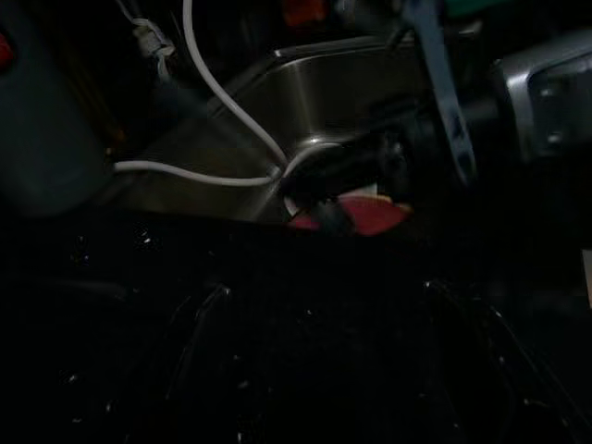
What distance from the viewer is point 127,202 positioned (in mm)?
448

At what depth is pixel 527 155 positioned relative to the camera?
0.210 meters

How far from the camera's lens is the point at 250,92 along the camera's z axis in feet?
2.029

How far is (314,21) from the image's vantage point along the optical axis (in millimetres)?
757

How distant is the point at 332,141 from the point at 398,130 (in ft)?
1.789

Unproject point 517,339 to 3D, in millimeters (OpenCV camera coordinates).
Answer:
(45, 25, 74)

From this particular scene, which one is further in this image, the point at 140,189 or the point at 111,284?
the point at 140,189

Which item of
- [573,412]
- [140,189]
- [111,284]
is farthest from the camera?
[140,189]

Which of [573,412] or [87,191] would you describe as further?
[87,191]

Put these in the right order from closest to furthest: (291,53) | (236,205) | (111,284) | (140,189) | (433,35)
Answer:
1. (433,35)
2. (111,284)
3. (140,189)
4. (236,205)
5. (291,53)

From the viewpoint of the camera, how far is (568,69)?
188mm

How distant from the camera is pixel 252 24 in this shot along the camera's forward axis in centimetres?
69.4

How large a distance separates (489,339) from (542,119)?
177mm

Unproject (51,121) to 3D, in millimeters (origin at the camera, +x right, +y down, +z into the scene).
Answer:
(-236, -94, 355)

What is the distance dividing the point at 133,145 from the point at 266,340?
1.265 ft

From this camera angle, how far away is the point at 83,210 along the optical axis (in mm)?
381

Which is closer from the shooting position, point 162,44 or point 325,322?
point 325,322

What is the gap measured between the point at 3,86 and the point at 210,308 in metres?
0.351

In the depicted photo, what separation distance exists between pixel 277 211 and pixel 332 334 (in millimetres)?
417

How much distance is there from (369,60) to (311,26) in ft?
0.603

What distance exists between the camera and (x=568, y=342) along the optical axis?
16.2 cm

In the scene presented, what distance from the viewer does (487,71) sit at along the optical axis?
207 mm

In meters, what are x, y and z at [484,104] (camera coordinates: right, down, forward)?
(0.107, -0.065, 0.207)
